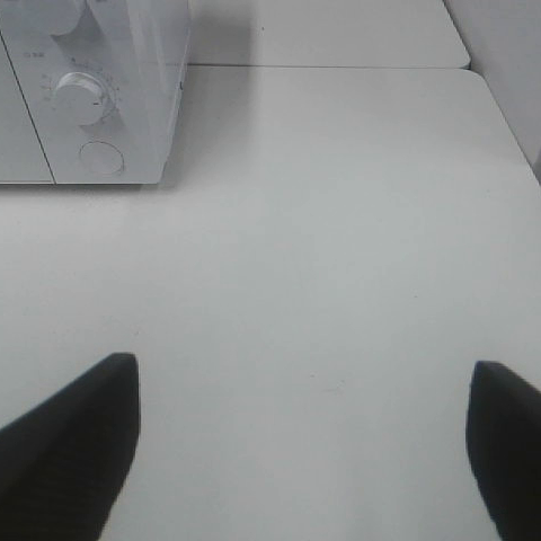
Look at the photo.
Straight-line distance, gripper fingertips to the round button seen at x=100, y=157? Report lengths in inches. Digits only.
16.2
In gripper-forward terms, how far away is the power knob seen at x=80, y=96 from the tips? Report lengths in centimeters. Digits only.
33.4
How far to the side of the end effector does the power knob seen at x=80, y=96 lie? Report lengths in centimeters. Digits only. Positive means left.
+16.3
